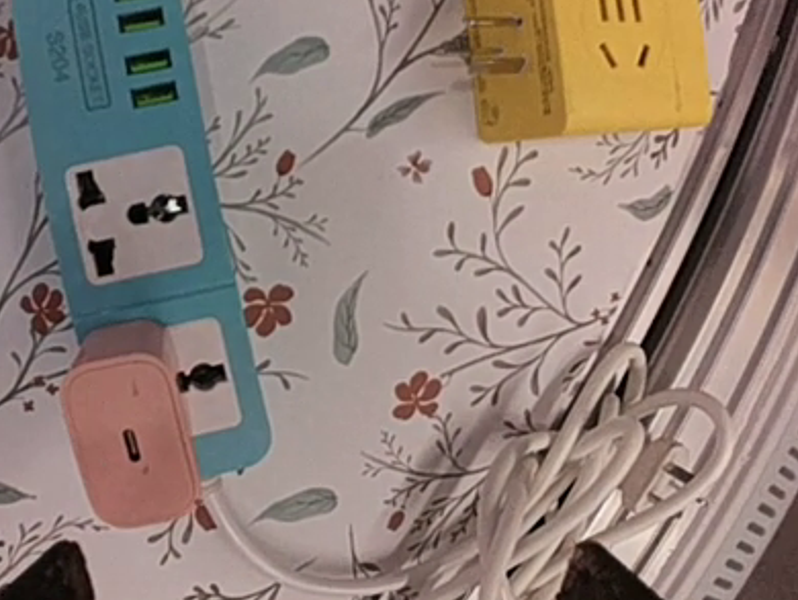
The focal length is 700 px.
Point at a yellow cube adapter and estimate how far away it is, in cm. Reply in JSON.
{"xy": [584, 27], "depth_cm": 18.4}
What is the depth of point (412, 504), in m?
0.245
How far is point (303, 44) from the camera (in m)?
0.226
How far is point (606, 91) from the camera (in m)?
0.187
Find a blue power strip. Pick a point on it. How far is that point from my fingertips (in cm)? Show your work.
Where the fingertips would meet: at (328, 588), depth ≈ 9.3 cm
Blue power strip: at (138, 228), depth ≈ 18.9 cm
Forward = object depth − fingertip depth = 18.9 − 9.3 = 9.6 cm
Right of the fingertips ≈ -5.3 cm
Down from the fingertips ≈ -5.2 cm
Total distance = √(forward² + right² + down²) = √(9.6² + (-5.3)² + (-5.2)²) = 12.1 cm
